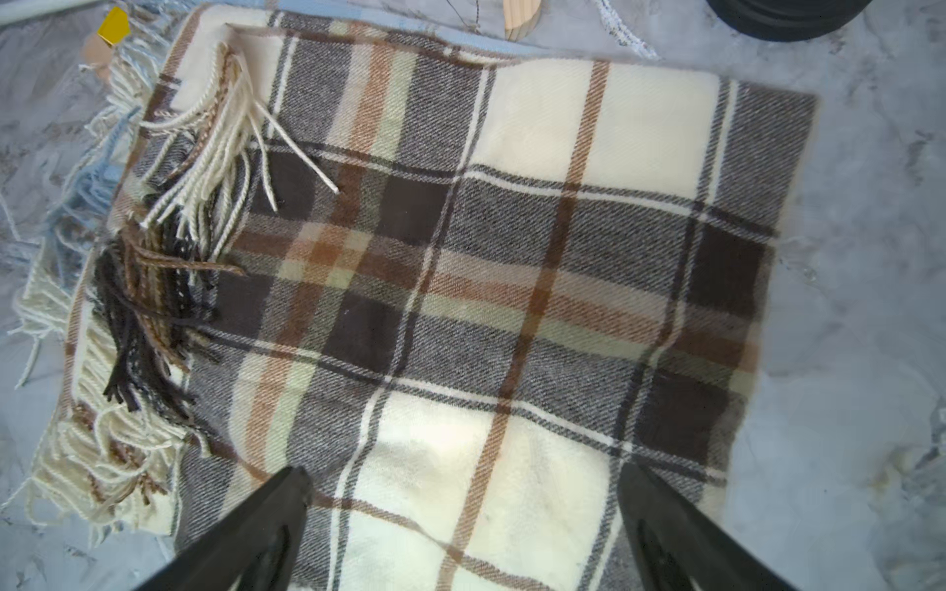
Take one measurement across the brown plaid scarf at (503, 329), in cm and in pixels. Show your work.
Physical size ≈ 41.5 cm
Edges: (100, 270), (755, 366)
Size in the image = √((755 - 100)² + (366 - 270)²) = 662 px
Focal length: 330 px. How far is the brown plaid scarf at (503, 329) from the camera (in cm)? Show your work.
Depth = focal length · physical size / size in the image = 330 · 41.5 / 662 = 20.7 cm
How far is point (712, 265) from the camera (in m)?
0.18
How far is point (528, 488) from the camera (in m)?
0.19
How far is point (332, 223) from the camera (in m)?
0.23
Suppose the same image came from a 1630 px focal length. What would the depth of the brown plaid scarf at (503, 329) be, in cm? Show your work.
Depth = focal length · physical size / size in the image = 1630 · 41.5 / 662 = 102.2 cm
